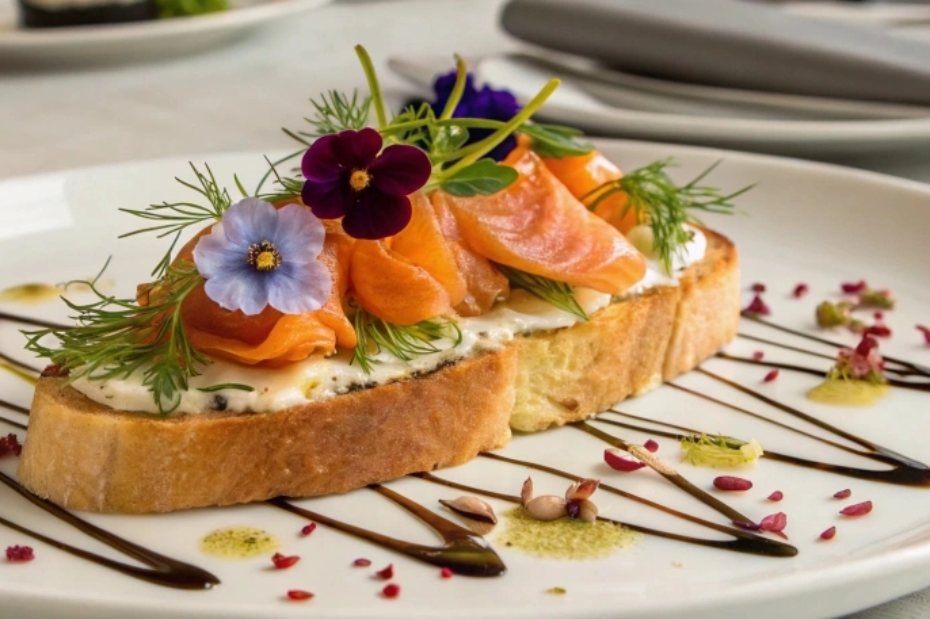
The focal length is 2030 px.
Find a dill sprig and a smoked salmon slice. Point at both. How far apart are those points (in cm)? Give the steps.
Dill sprig: pixel (130, 339), depth ≈ 39.6 cm
Smoked salmon slice: pixel (545, 230), depth ≈ 42.4 cm
Gap in the image plane ≈ 8.7 cm
Depth gap = 42.4 - 39.6 = 2.8 cm
Distance = √(gap in the image plane² + depth gap²) = √(8.7² + 2.8²) = 9.1 cm
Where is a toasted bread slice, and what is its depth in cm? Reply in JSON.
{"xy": [378, 415], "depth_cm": 39.2}
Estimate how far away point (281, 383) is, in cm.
39.0
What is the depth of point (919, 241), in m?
0.48
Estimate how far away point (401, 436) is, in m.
0.39
